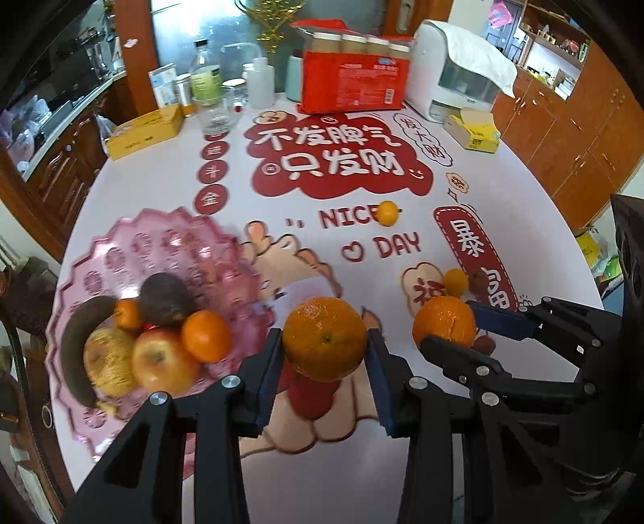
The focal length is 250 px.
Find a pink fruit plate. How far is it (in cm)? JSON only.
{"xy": [182, 244], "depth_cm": 23.8}
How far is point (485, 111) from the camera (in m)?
0.447
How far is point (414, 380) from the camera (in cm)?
7.7
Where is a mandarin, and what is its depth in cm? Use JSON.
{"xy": [323, 335], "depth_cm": 9.8}
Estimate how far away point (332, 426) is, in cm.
20.8
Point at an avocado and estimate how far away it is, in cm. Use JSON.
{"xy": [166, 302], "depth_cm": 18.7}
